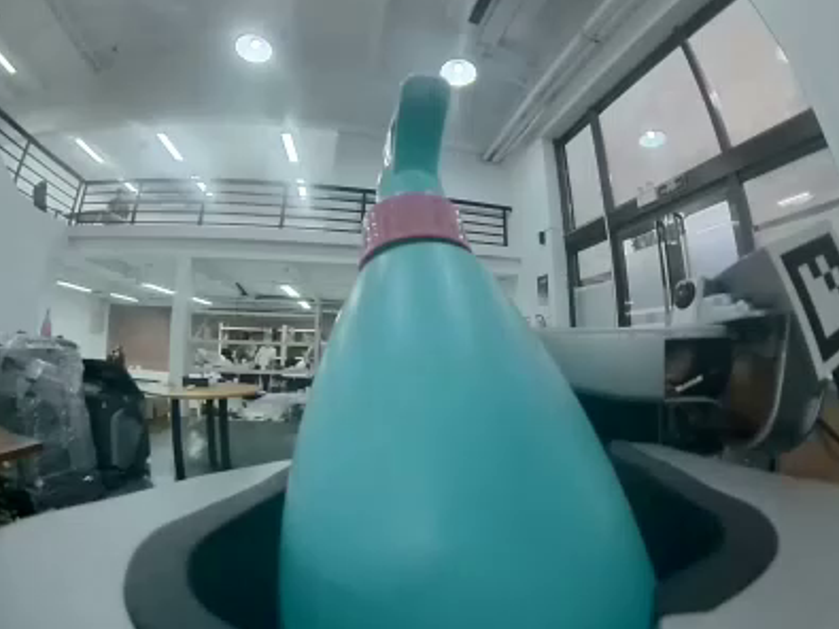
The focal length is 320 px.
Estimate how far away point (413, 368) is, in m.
0.06
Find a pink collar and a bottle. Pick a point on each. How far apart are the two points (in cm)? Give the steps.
Pink collar: pixel (413, 224), depth ≈ 9.4 cm
Bottle: pixel (453, 547), depth ≈ 4.4 cm
Difference across the image ≈ 6.4 cm
Depth difference = 9.4 - 4.4 = 5.0 cm
Total distance = sqrt(difference across the image^2 + depth difference^2) = sqrt(6.4^2 + 5.0^2) = 8.1 cm
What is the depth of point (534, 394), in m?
0.06
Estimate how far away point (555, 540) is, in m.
0.05
